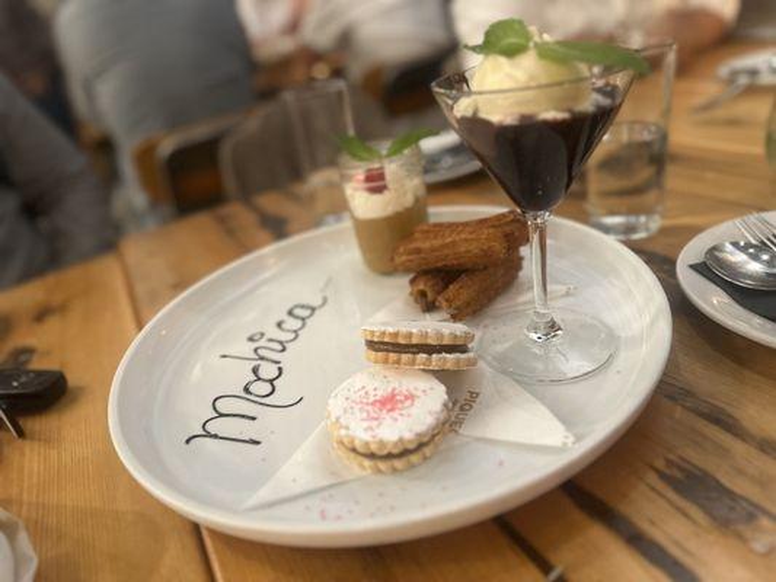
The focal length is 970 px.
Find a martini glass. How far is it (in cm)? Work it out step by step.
Location: (536, 186)
Edge pixels: (533, 85), (551, 381)
Size in pixels = √((551 − 533)² + (381 − 85)²) = 297 px
Actual size ≈ 15.4 cm
Depth = focal length × actual size / size in pixels = 970 × 15.4 / 297 = 50.3 cm
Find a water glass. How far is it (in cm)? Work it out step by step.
Location: (635, 154)
Edge pixels: (615, 237), (663, 42)
Size in pixels = √((663 − 615)² + (237 − 42)²) = 201 px
Actual size ≈ 14.2 cm
Depth = focal length × actual size / size in pixels = 970 × 14.2 / 201 = 68.5 cm
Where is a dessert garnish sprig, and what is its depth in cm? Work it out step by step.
Location: (555, 50)
Edge pixels: (465, 45), (648, 63)
Size in pixels = √((648 − 465)² + (63 − 45)²) = 184 px
Actual size ≈ 9.0 cm
Depth = focal length × actual size / size in pixels = 970 × 9.0 / 184 = 47.4 cm
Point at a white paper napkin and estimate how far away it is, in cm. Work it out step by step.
Location: (468, 419)
Edge pixels: (243, 507), (537, 402)
Size in pixels = √((537 − 243)² + (507 − 402)²) = 312 px
Actual size ≈ 15.1 cm
Depth = focal length × actual size / size in pixels = 970 × 15.1 / 312 = 46.9 cm
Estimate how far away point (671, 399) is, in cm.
47.9
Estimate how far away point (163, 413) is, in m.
0.527
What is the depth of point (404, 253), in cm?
60.4
